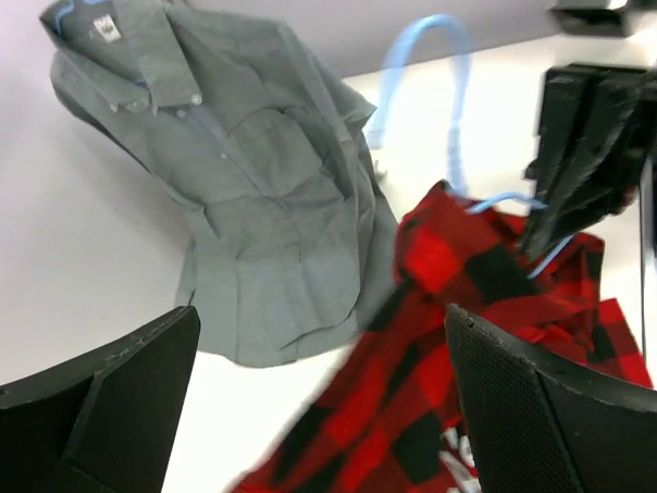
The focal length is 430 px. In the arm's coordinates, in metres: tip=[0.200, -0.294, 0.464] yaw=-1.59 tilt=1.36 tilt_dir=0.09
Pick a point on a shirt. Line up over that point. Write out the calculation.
Shirt: pixel (218, 100)
Going straight down, the gripper lands at: (499, 425)
Offset right in the picture ≈ -0.209 m
Offset up in the picture ≈ 0.344 m
Picture right, in the arm's axes = (cos(yaw), sin(yaw)) = (cos(-1.59), sin(-1.59)) = (-0.019, -1.000)
Picture up, in the arm's axes = (-sin(yaw), cos(yaw)) = (1.000, -0.019)
Move = offset right × picture right + offset up × picture up = -0.209 × (-0.019, -1.000) + 0.344 × (1.000, -0.019) = (0.348, 0.202) m
Target = tip + move = (0.200, -0.294) + (0.348, 0.202) = (0.548, -0.092) m
Distance to move = √(0.348² + 0.202²) = 0.402 m
Lined up to begin with (within 0.02 m)? 0.402 ≥ 0.02, so no
